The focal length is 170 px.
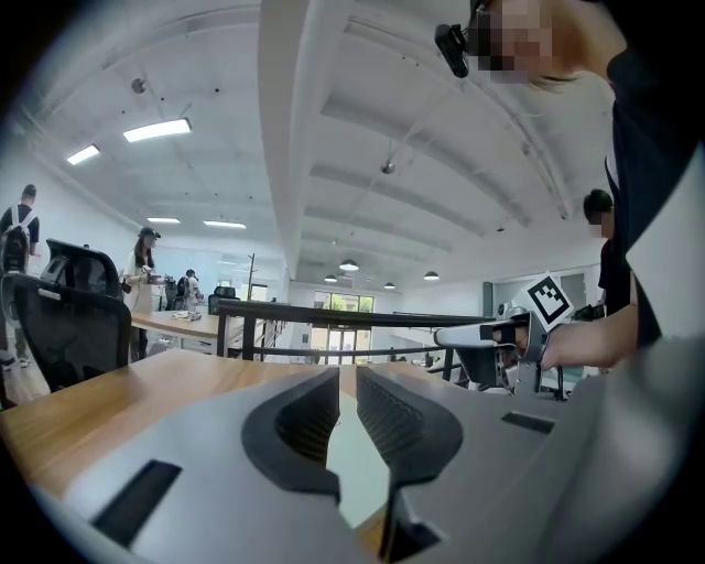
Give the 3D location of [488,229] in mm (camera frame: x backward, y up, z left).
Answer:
(-4367, 1742, -4444)

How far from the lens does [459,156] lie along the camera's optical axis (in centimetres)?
222.9

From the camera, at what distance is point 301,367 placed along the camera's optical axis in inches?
27.16

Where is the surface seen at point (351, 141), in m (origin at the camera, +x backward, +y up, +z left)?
(-2.336, 2.422, -0.011)

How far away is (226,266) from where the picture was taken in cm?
473.2

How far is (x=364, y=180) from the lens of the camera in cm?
330.4

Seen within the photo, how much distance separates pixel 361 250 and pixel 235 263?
442.2 cm

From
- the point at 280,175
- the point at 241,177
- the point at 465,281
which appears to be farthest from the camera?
the point at 465,281

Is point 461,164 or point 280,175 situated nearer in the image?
point 280,175

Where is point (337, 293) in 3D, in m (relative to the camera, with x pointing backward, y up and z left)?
(-6.890, -0.429, 0.571)

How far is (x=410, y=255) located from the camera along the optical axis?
21.680ft

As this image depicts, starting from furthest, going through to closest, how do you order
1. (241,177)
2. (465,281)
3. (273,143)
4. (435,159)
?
(465,281) > (241,177) > (435,159) > (273,143)

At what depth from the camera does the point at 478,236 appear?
4.545 m

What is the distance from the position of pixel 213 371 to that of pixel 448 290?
709.8cm

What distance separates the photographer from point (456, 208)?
3782mm

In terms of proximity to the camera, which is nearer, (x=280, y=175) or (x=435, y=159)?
(x=280, y=175)

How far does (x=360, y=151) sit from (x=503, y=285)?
634.4cm

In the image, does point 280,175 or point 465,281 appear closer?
point 280,175

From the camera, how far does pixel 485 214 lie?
3.665m

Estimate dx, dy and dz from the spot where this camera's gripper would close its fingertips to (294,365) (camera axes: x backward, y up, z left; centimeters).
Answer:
(-59.2, -32.5, 26.9)

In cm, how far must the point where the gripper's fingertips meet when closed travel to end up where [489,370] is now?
20.7

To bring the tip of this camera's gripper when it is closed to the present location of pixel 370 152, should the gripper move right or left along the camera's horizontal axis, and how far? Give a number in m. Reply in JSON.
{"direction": "right", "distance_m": 0.341}

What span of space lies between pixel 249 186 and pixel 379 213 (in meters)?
3.471

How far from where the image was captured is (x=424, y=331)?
6.468 meters

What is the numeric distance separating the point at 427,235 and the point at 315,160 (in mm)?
4163

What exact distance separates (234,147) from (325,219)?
2.912 metres

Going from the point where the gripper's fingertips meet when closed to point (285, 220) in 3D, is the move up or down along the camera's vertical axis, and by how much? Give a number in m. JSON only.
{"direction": "up", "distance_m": 0.966}
